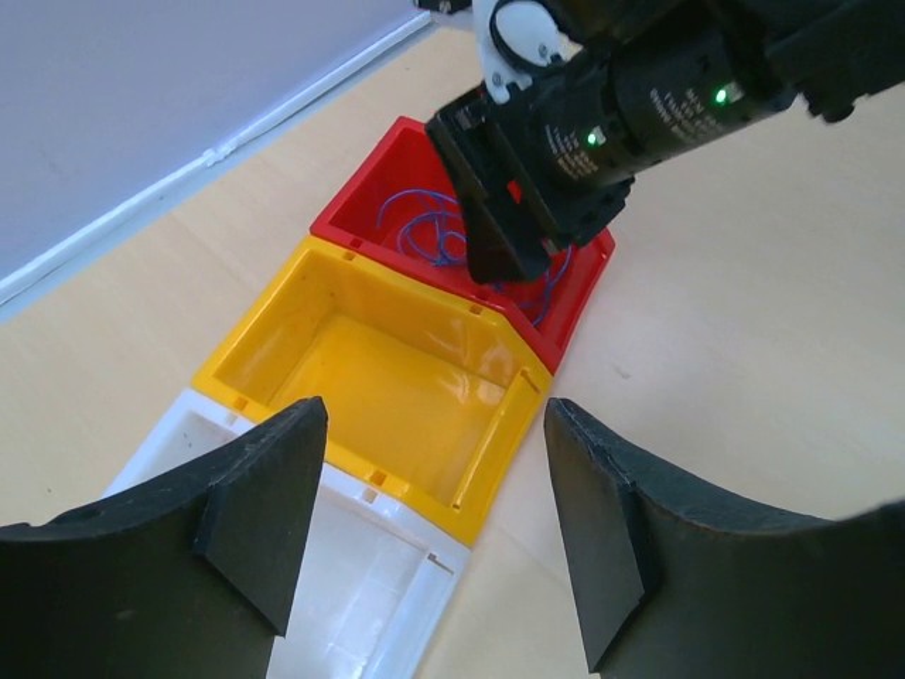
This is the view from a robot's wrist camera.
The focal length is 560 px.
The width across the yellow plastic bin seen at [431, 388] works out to 0.12 metres.
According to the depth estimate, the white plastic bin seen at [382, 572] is 0.34 metres from the camera.
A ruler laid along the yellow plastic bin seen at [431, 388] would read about 0.18 metres.
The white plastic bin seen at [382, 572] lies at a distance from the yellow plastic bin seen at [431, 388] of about 0.12 metres.
